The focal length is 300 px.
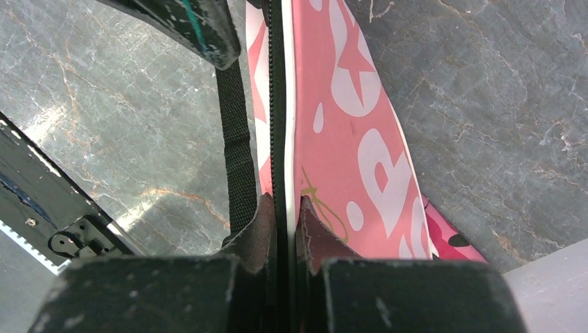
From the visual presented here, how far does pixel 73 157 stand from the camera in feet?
1.119

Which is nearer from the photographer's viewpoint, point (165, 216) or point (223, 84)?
point (223, 84)

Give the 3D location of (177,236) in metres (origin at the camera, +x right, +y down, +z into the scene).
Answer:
(-0.144, 0.086, 0.375)

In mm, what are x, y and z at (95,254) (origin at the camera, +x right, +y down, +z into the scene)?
(-252, 112, 380)

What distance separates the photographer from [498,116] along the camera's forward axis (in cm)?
30.1

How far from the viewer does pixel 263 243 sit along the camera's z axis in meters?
0.087

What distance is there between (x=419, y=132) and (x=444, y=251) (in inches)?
5.59

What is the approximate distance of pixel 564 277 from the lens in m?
0.372

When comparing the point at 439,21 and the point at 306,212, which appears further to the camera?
the point at 439,21

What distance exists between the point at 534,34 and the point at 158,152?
1.281ft

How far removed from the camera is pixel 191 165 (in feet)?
1.107

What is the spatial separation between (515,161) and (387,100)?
16.1 cm

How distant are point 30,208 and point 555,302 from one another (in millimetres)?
655

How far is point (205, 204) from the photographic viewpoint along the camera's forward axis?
35.6 cm

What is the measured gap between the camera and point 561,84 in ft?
0.939

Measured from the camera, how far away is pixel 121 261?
34 mm

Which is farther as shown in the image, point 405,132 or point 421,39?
point 405,132

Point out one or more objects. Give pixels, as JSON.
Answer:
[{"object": "pink bag", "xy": [347, 138]}]
